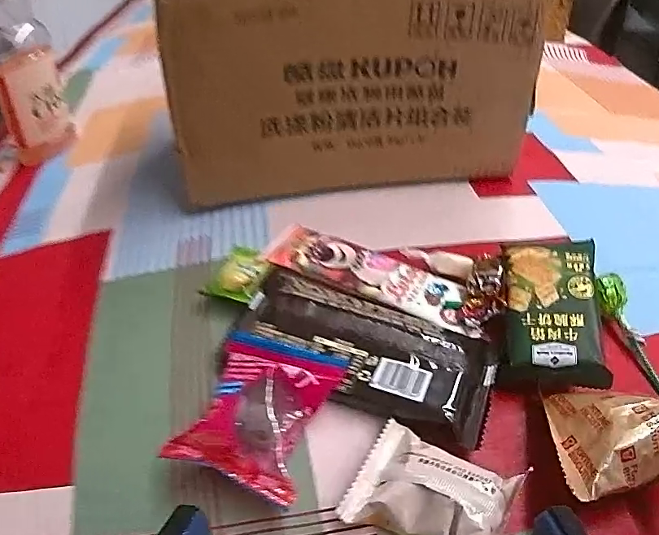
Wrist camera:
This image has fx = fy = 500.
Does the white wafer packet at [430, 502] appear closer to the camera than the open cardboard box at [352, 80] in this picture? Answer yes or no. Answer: Yes.
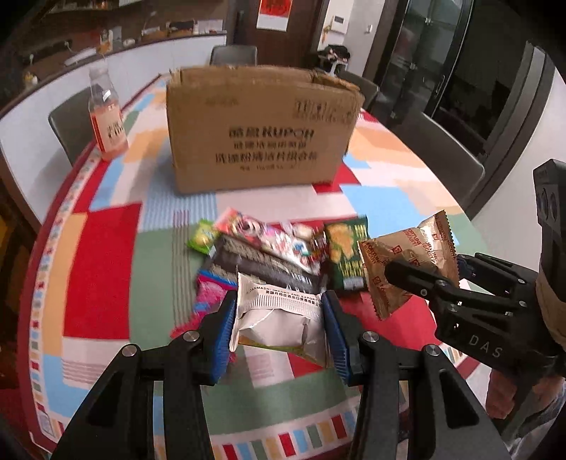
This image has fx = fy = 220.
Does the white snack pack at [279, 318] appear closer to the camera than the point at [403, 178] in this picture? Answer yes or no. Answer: Yes.
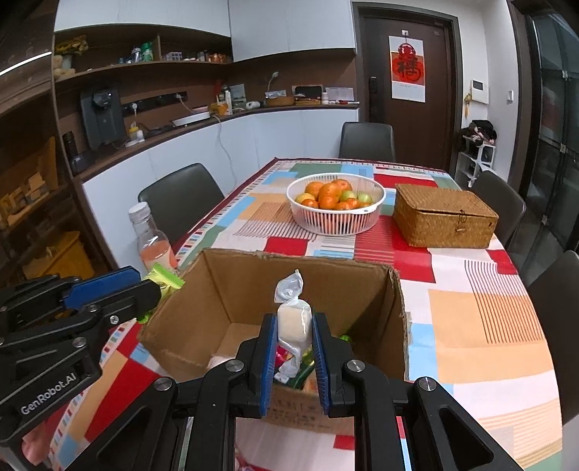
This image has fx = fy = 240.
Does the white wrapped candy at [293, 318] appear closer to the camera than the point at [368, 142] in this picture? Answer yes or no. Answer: Yes.
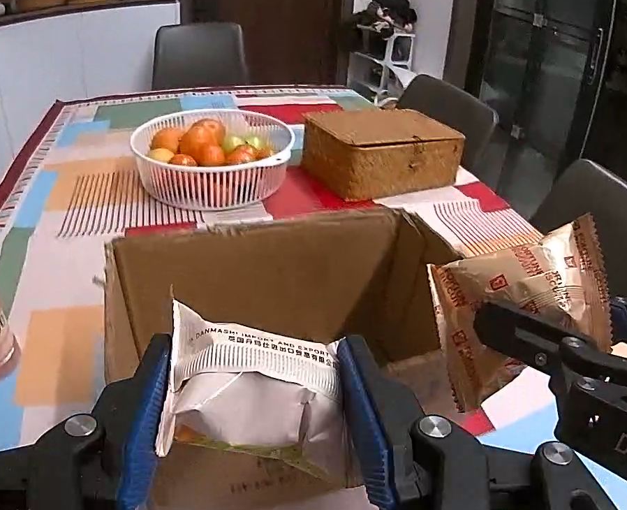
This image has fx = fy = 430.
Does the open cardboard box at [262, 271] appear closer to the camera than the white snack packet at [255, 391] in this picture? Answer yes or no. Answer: No.
